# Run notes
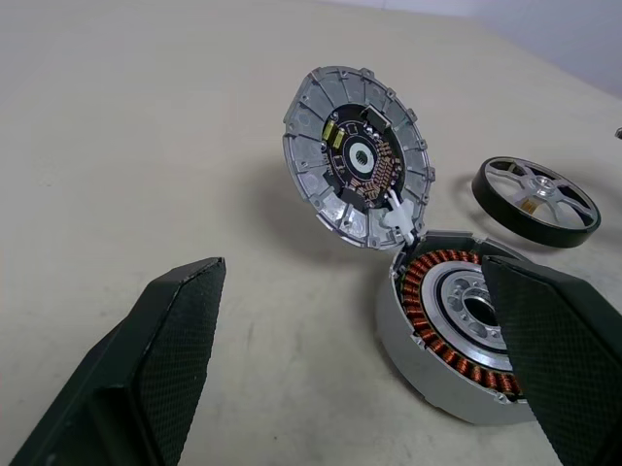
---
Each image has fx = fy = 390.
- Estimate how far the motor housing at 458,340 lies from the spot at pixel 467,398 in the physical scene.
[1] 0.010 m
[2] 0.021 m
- 2
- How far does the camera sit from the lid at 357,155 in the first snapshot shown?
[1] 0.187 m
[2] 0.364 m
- 1
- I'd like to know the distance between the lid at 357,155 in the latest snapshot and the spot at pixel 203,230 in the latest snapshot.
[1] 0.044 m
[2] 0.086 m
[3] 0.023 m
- 2
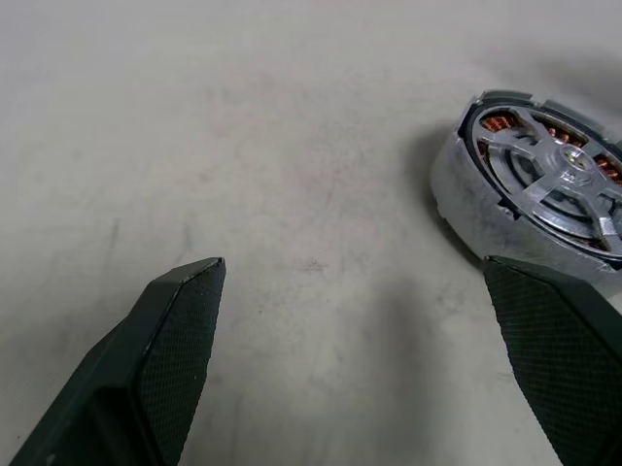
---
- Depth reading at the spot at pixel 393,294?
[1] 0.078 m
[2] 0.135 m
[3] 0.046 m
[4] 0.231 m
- 2
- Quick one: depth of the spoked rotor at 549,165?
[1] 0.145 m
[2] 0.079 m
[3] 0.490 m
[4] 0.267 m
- 1
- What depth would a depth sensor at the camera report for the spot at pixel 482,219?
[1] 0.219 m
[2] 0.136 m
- 2
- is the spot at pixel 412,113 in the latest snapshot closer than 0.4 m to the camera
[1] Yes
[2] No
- 1
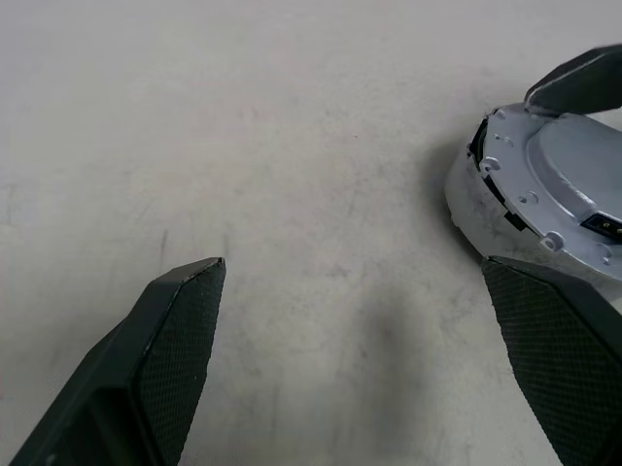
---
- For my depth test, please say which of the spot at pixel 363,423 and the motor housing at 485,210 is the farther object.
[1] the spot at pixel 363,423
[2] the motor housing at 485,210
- 2
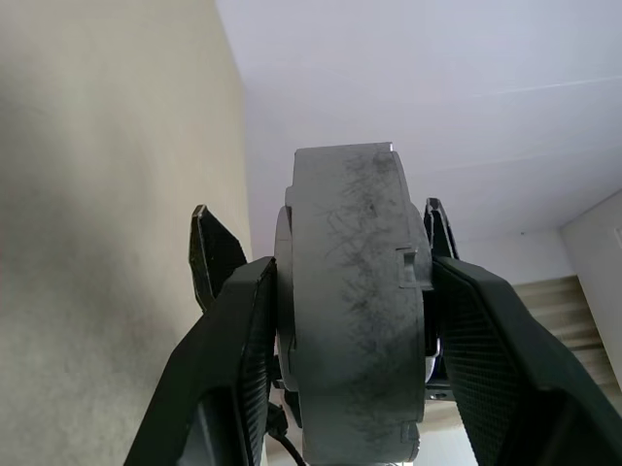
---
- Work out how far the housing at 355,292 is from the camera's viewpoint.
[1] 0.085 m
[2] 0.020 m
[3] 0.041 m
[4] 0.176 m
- 1
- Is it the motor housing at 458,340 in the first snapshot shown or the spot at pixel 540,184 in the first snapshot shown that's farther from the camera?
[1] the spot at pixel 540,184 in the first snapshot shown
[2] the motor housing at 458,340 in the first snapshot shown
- 1
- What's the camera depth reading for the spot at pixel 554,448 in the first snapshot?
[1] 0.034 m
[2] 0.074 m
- 2
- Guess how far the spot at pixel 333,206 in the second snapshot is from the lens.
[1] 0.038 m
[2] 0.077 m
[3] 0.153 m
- 3
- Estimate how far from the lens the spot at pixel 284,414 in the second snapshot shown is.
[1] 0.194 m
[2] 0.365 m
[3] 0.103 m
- 3
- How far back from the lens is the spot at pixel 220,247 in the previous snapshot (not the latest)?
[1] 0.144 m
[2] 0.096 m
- 1
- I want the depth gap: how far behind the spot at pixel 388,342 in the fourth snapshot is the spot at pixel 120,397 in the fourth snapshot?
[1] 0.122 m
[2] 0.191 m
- 1
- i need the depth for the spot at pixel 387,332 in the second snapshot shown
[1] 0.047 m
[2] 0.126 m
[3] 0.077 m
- 2
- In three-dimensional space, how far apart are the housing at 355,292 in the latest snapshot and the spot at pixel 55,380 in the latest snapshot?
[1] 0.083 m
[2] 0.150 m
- 2
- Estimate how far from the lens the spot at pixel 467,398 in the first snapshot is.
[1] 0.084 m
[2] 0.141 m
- 2
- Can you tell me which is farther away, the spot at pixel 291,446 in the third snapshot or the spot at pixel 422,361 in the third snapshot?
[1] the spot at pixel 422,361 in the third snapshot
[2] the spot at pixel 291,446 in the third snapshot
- 1
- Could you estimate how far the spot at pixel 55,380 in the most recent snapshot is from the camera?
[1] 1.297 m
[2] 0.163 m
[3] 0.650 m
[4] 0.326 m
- 2
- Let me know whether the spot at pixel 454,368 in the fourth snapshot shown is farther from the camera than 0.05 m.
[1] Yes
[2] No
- 1
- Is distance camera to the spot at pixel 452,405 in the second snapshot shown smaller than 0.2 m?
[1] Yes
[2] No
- 1
